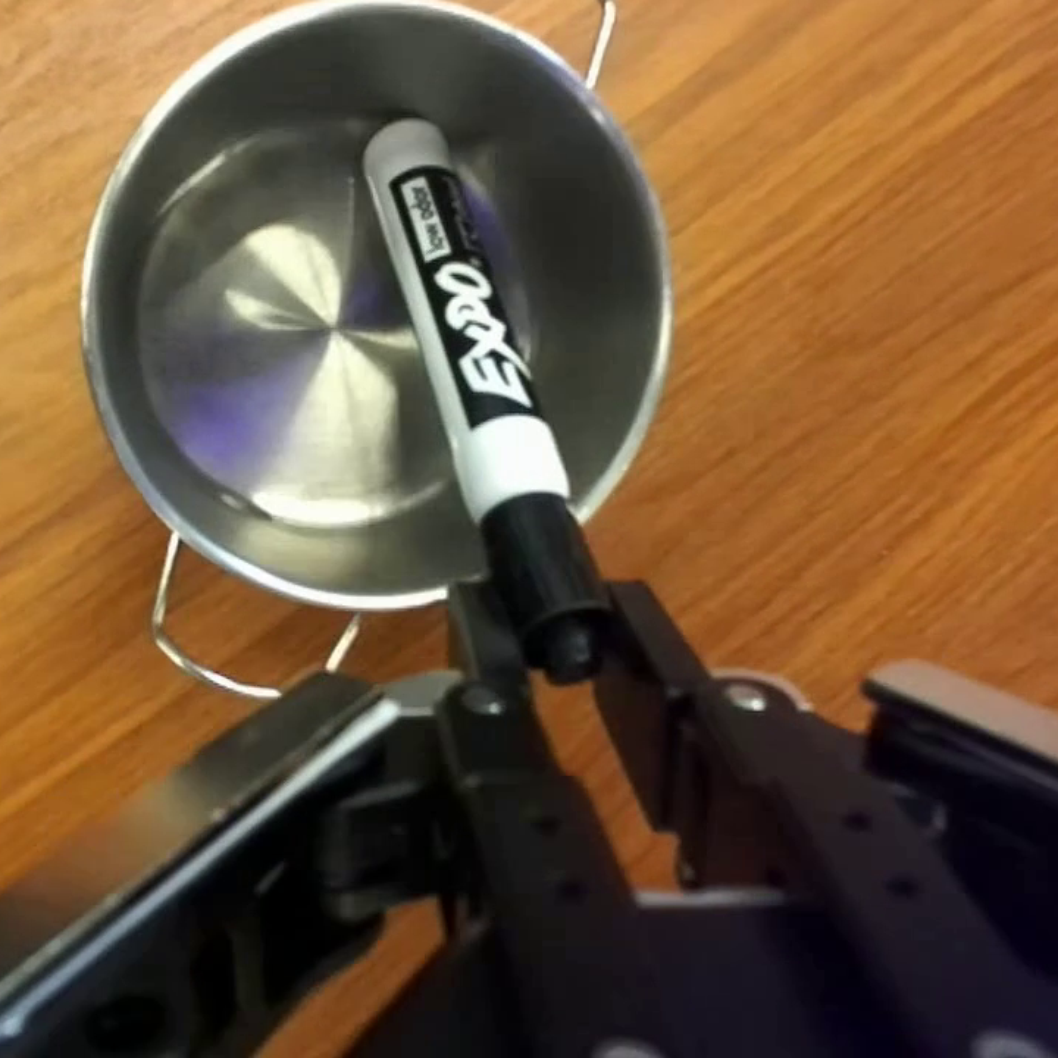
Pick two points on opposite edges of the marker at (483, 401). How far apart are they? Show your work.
Real size ≈ 1.6 cm
Edges: (441, 416), (533, 385)
Size in the image = √((533 − 441)² + (416 − 385)²) = 97 px
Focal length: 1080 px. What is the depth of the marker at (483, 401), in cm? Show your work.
Depth = focal length × real size / size in the image = 1080 × 1.6 / 97 = 17.8 cm
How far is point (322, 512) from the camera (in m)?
0.235
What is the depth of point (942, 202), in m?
0.250
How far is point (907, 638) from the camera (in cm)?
26.6
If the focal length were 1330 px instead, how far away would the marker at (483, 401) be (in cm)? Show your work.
Depth = focal length × real size / size in the image = 1330 × 1.6 / 97 = 21.9 cm
